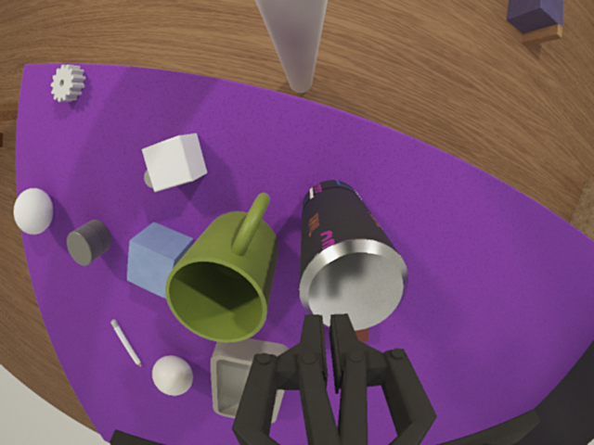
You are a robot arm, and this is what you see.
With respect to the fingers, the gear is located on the left.
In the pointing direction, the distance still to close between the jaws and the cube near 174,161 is 11.4 centimetres.
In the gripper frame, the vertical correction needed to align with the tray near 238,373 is 23.4 centimetres down.
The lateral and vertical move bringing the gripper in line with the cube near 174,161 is 11.0 centimetres to the left and 5.1 centimetres up.
